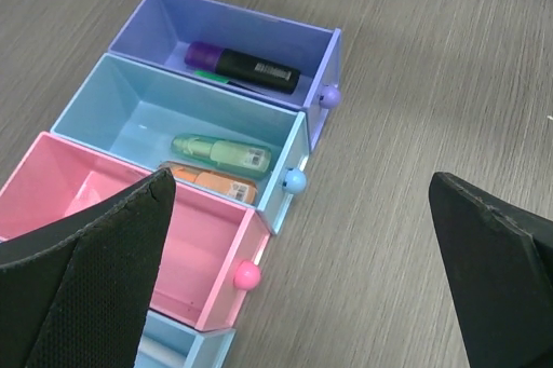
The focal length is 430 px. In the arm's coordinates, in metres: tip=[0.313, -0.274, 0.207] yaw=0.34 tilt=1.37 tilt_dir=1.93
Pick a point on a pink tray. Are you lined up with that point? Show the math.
Pink tray: at (46, 180)
Going straight down, the gripper lands at: (329, 271)
Error right in the picture ≈ -0.205 m
Error up in the picture ≈ 0.059 m
Picture right, in the arm's axes = (cos(yaw), sin(yaw)) = (cos(0.34), sin(0.34)) = (0.943, 0.333)
Picture up, in the arm's axes = (-sin(yaw), cos(yaw)) = (-0.333, 0.943)
Move = error right * picture right + error up * picture up = -0.205 * (0.943, 0.333) + 0.059 * (-0.333, 0.943) = (-0.213, -0.013) m
Target = tip + move = (0.313, -0.274) + (-0.213, -0.013) = (0.100, -0.287) m
Length of the move = sqrt((-0.213)^2 + (-0.013)^2) = 0.213 m
Lined up (within 0.02 m)? 0.213 >= 0.02, so no
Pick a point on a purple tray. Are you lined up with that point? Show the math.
Purple tray: at (164, 13)
Going straight down, the gripper lands at: (329, 271)
Error right in the picture ≈ -0.140 m
Error up in the picture ≈ 0.213 m
Picture right, in the arm's axes = (cos(yaw), sin(yaw)) = (cos(0.34), sin(0.34)) = (0.943, 0.333)
Picture up, in the arm's axes = (-sin(yaw), cos(yaw)) = (-0.333, 0.943)
Move = error right * picture right + error up * picture up = -0.140 * (0.943, 0.333) + 0.213 * (-0.333, 0.943) = (-0.203, 0.154) m
Target = tip + move = (0.313, -0.274) + (-0.203, 0.154) = (0.110, -0.120) m
Length of the move = sqrt((-0.203)^2 + 0.154^2) = 0.255 m
Lined up (within 0.02 m)? 0.255 >= 0.02, so no
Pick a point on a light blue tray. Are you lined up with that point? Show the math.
Light blue tray: at (110, 99)
Going straight down, the gripper lands at: (329, 271)
Error right in the picture ≈ -0.174 m
Error up in the picture ≈ 0.131 m
Picture right, in the arm's axes = (cos(yaw), sin(yaw)) = (cos(0.34), sin(0.34)) = (0.943, 0.333)
Picture up, in the arm's axes = (-sin(yaw), cos(yaw)) = (-0.333, 0.943)
Move = error right * picture right + error up * picture up = -0.174 * (0.943, 0.333) + 0.131 * (-0.333, 0.943) = (-0.208, 0.066) m
Target = tip + move = (0.313, -0.274) + (-0.208, 0.066) = (0.105, -0.208) m
Length of the move = sqrt((-0.208)^2 + 0.066^2) = 0.218 m
Lined up (within 0.02 m)? 0.218 >= 0.02, so no
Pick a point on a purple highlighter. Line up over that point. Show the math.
Purple highlighter: at (240, 66)
Going straight down, the gripper lands at: (329, 271)
Error right in the picture ≈ -0.075 m
Error up in the picture ≈ 0.174 m
Picture right, in the arm's axes = (cos(yaw), sin(yaw)) = (cos(0.34), sin(0.34)) = (0.943, 0.333)
Picture up, in the arm's axes = (-sin(yaw), cos(yaw)) = (-0.333, 0.943)
Move = error right * picture right + error up * picture up = -0.075 * (0.943, 0.333) + 0.174 * (-0.333, 0.943) = (-0.129, 0.139) m
Target = tip + move = (0.313, -0.274) + (-0.129, 0.139) = (0.184, -0.135) m
Length of the move = sqrt((-0.129)^2 + 0.139^2) = 0.190 m
Lined up to begin with (within 0.02 m)? 0.190 >= 0.02, so no
